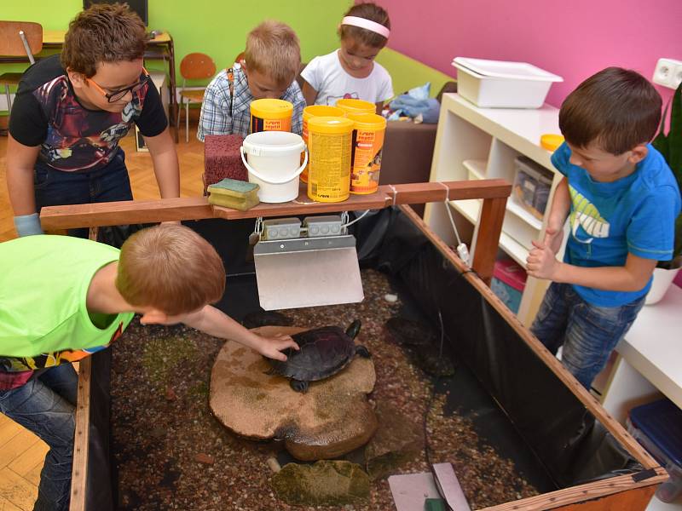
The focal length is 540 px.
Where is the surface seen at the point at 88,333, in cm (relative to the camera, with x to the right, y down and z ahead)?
(-48, 15, 102)

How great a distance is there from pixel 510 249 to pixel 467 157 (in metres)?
0.70

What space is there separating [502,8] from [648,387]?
2.02 m

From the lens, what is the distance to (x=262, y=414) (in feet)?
4.34

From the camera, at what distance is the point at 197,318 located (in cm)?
120

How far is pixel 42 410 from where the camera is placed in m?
1.17

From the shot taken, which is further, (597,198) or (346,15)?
(346,15)

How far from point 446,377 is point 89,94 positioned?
1.20m

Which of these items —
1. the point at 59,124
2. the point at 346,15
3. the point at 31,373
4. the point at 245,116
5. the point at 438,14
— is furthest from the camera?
the point at 438,14

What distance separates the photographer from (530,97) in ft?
7.53

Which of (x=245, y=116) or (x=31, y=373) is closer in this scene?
(x=31, y=373)

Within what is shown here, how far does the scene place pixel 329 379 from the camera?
57.2 inches

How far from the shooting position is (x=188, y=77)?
4480 mm

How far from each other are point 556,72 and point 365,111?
1530 mm

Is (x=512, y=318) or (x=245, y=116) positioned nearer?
(x=512, y=318)

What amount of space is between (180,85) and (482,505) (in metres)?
4.37

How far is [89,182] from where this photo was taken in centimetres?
156

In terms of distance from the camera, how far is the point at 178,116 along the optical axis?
173 inches

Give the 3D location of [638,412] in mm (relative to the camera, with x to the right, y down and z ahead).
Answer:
(892, 472, 1623)

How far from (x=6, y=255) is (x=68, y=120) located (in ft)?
1.73

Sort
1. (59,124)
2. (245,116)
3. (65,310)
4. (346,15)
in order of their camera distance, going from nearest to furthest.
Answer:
(65,310)
(59,124)
(245,116)
(346,15)

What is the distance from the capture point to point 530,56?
103 inches

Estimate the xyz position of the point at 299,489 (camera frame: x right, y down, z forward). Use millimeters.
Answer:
(-91, 515, 1189)
